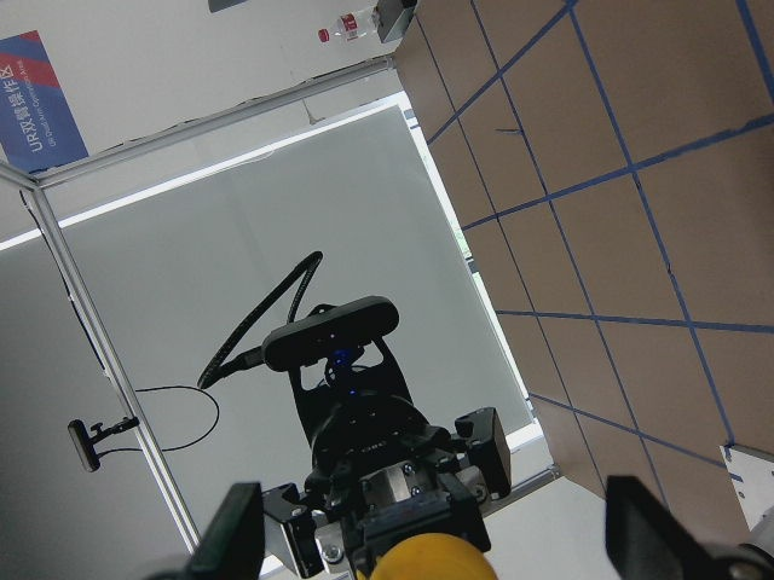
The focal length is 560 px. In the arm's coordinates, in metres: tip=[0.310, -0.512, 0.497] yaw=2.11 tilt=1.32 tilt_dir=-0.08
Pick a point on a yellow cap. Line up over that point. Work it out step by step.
Yellow cap: pixel (426, 556)
Going straight down, the gripper lands: right of the picture
Error right in the picture ~ 0.014 m, ignoring height (the point only appears left of the landing spot because of the viewpoint)
Error up in the picture ~ 0.001 m
Picture right, in the arm's axes = (cos(yaw), sin(yaw)) = (cos(2.11), sin(2.11)) = (-0.513, 0.858)
Picture up, in the arm's axes = (-sin(yaw), cos(yaw)) = (-0.858, -0.513)
Move = error right * picture right + error up * picture up = 0.014 * (-0.513, 0.858) + 0.001 * (-0.858, -0.513) = (-0.008, 0.011) m
Goal = tip + move = (0.310, -0.512) + (-0.008, 0.011) = (0.302, -0.501) m
Length of the move = sqrt((-0.008)**2 + 0.011**2) = 0.014 m
Lined up before the move (within 0.02 m)? 0.014 < 0.02, so yes
